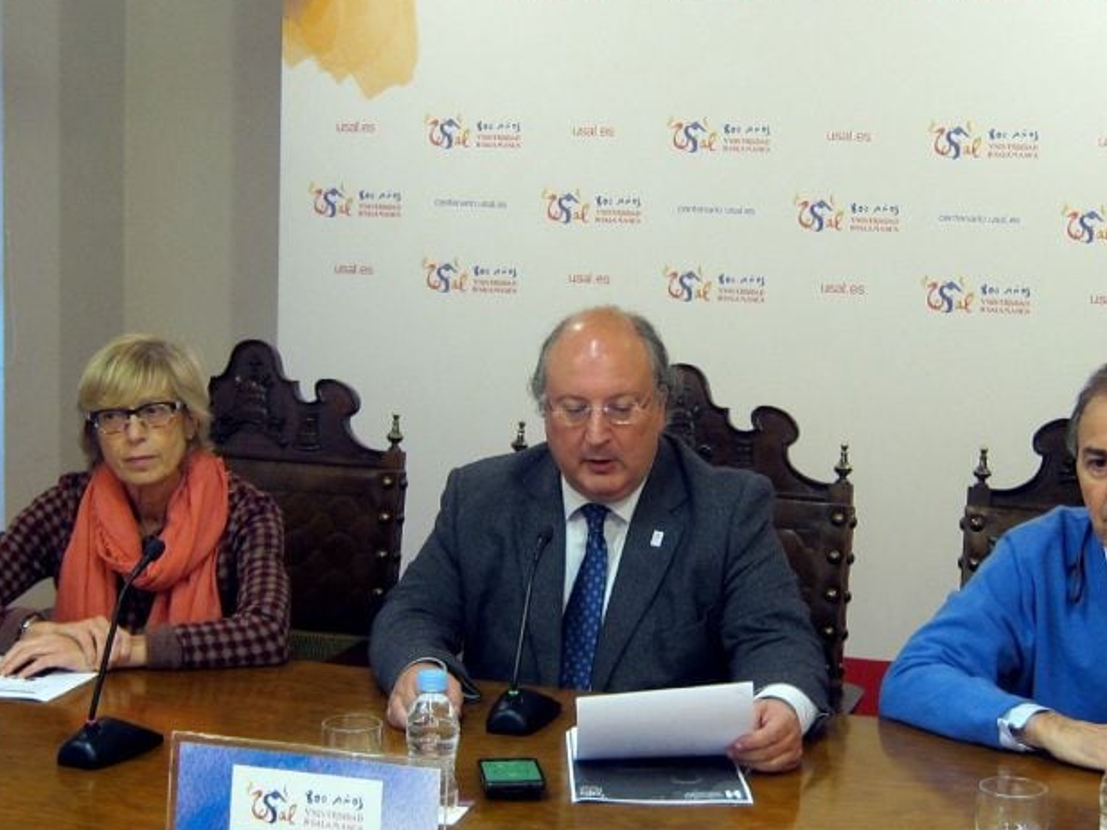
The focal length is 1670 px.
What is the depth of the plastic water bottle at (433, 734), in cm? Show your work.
Edge pixels: (446, 670), (445, 820)
Physical size across the line of sight: about 17.4 cm
Apparent size = sqrt((446 - 445)^2 + (820 - 670)^2) = 150 px
Distance = focal length * physical size / apparent size = 1670 * 17.4 / 150 = 193.7 cm
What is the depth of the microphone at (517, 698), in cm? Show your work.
Edge pixels: (550, 531), (493, 734)
Physical size across the line of sight: about 26.5 cm
Apparent size = sqrt((550 - 493)^2 + (734 - 531)^2) = 211 px
Distance = focal length * physical size / apparent size = 1670 * 26.5 / 211 = 209.7 cm
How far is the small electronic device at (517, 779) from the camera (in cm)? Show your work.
Edge pixels: (479, 779), (546, 779)
Physical size across the line of sight: about 7.4 cm
Apparent size = 546 - 479 = 67 px
Distance = focal length * physical size / apparent size = 1670 * 7.4 / 67 = 184.4 cm
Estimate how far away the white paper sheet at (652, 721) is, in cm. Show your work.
Edge pixels: (570, 731), (755, 717)
Physical size across the line of sight: about 21.2 cm
Apparent size = sqrt((755 - 570)^2 + (731 - 717)^2) = 186 px
Distance = focal length * physical size / apparent size = 1670 * 21.2 / 186 = 190.3 cm
